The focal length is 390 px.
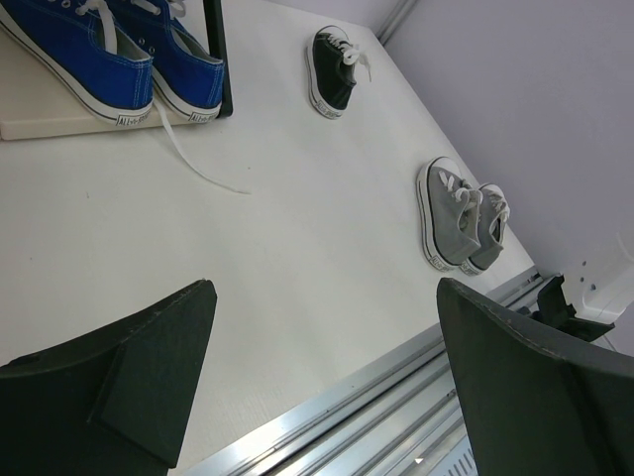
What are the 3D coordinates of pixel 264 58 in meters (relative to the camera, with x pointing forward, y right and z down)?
(0.670, -0.101, -0.314)

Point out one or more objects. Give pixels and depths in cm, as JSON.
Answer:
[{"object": "blue canvas sneakers", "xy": [108, 59], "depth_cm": 36.7}]

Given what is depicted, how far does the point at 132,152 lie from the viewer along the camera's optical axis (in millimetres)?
437

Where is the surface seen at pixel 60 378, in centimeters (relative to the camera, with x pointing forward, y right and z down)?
(6.5, -4.4, 2.4)

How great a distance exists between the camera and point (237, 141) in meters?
0.532

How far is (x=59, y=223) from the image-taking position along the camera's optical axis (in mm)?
358

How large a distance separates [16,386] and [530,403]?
93 millimetres

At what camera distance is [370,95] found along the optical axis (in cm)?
80.3

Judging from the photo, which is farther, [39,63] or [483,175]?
[483,175]

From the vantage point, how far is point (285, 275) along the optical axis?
0.461 m

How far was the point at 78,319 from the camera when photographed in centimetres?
32.7

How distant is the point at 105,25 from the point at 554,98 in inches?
30.76

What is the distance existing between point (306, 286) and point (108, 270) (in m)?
0.214

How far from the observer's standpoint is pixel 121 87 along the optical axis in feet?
1.242

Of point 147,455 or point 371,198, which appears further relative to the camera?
point 371,198

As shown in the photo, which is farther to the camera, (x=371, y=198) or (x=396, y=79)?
(x=396, y=79)

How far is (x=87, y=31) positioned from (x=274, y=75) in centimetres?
32.8

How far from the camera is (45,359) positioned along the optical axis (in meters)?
0.075
